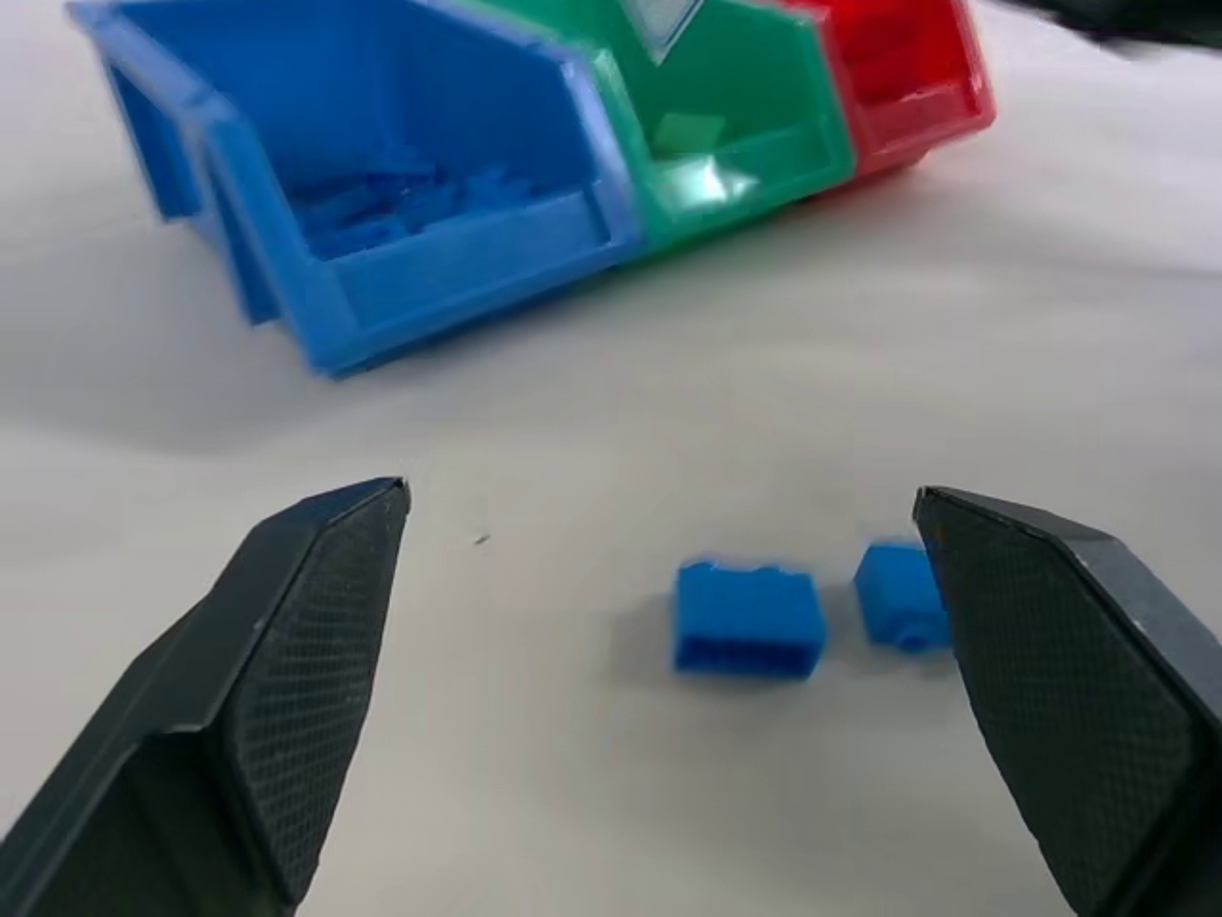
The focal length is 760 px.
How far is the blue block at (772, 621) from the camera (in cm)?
16.2
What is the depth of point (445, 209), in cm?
29.4
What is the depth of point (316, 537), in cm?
7.4
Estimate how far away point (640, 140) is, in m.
0.256
